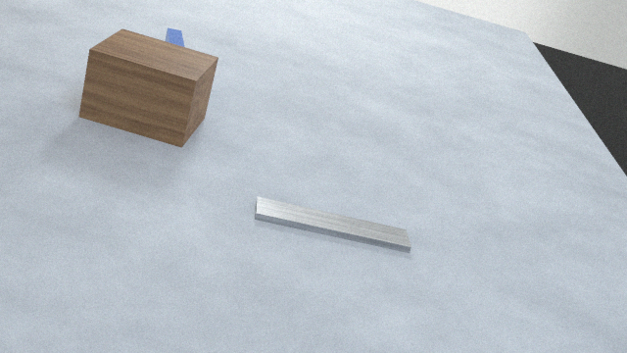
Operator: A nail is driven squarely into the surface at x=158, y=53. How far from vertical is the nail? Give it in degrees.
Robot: about 0°
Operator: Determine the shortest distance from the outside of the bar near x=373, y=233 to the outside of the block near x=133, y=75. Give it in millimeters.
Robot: about 69 millimeters
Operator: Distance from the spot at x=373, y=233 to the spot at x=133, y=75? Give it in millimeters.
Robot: about 168 millimeters
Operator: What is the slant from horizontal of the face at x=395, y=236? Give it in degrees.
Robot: about 0°
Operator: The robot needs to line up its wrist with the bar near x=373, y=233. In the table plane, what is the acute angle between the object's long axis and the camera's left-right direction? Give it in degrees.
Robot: about 2°
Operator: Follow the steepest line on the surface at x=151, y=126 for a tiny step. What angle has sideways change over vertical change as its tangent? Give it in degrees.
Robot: about 0°
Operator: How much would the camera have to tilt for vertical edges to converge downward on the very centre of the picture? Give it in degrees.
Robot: about 67°
